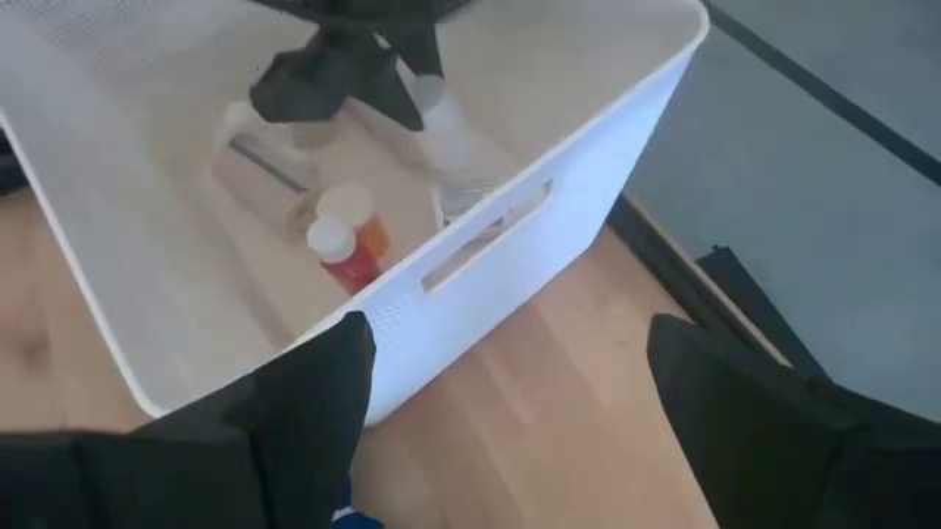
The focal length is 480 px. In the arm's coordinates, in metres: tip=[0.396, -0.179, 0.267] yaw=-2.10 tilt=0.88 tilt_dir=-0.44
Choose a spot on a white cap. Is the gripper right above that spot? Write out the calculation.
White cap: pixel (331, 235)
Going straight down, the gripper lands at: (523, 470)
Gap right in the picture ≈ -0.120 m
Gap up in the picture ≈ 0.135 m
Picture right, in the arm's axes = (cos(yaw), sin(yaw)) = (cos(-2.10), sin(-2.10)) = (-0.505, -0.863)
Picture up, in the arm's axes = (-sin(yaw), cos(yaw)) = (0.863, -0.505)
Move = gap right · picture right + gap up · picture up = -0.120 · (-0.505, -0.863) + 0.135 · (0.863, -0.505) = (0.177, 0.035) m
Target = tip + move = (0.396, -0.179) + (0.177, 0.035) = (0.573, -0.144) m
Distance to move = √(0.177² + 0.035²) = 0.180 m
Lined up (within 0.02 m)? 0.180 ≥ 0.02, so no
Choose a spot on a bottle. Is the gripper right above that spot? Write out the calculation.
Bottle: pixel (347, 262)
Going straight down, the gripper lands at: (523, 470)
Gap right in the picture ≈ -0.114 m
Gap up in the picture ≈ 0.126 m
Picture right, in the arm's axes = (cos(yaw), sin(yaw)) = (cos(-2.10), sin(-2.10)) = (-0.505, -0.863)
Picture up, in the arm's axes = (-sin(yaw), cos(yaw)) = (0.863, -0.505)
Move = gap right · picture right + gap up · picture up = -0.114 · (-0.505, -0.863) + 0.126 · (0.863, -0.505) = (0.166, 0.035) m
Target = tip + move = (0.396, -0.179) + (0.166, 0.035) = (0.562, -0.144) m
Distance to move = √(0.166² + 0.035²) = 0.170 m
Lined up (within 0.02 m)? 0.170 ≥ 0.02, so no
